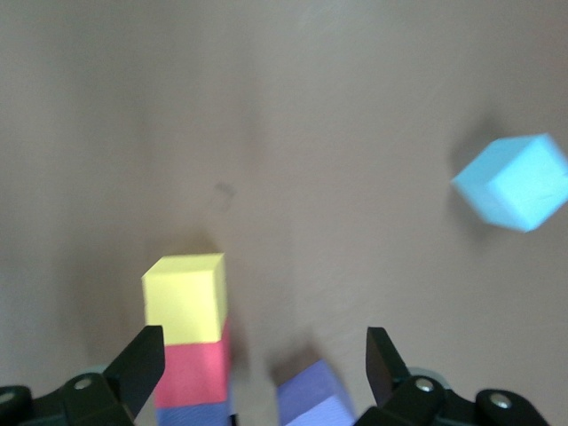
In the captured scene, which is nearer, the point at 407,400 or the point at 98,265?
the point at 407,400

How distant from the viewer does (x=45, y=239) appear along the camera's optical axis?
12.81 inches

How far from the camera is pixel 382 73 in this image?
32.7cm

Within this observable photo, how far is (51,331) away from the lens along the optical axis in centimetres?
33.8

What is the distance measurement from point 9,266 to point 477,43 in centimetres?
49.8

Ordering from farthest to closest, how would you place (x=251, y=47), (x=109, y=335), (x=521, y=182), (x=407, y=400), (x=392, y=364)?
(x=109, y=335), (x=251, y=47), (x=521, y=182), (x=392, y=364), (x=407, y=400)

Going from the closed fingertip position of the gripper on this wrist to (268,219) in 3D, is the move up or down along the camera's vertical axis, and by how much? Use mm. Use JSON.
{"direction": "up", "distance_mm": 59}

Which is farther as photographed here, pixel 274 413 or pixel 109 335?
pixel 274 413

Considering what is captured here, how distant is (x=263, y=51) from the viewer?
0.32 m

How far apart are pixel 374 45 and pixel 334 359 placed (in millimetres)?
318

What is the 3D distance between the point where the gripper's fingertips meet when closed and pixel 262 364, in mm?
217

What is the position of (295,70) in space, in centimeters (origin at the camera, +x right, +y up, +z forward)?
(0.9, 13.7, 32.1)

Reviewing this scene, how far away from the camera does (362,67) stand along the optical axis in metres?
0.33

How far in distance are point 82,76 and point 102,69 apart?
1.9 centimetres

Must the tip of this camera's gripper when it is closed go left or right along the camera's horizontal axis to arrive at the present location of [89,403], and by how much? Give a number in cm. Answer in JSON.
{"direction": "left", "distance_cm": 4.4}

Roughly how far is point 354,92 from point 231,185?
5.80 inches

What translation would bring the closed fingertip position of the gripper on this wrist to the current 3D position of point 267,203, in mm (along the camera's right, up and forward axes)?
(-8, 75, 173)

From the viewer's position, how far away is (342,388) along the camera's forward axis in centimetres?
35.3

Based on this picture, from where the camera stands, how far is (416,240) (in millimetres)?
352

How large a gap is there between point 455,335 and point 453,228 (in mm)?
118

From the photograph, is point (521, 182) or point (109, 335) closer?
point (521, 182)

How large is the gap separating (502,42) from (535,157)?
12.7 centimetres

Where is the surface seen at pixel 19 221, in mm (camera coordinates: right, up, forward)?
(-252, -4, 321)

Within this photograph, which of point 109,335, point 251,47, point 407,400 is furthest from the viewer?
point 109,335

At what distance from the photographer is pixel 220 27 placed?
0.31 m

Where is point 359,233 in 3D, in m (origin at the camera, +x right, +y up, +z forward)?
(0.074, -0.017, 0.347)

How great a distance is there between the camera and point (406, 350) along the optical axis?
1.209ft
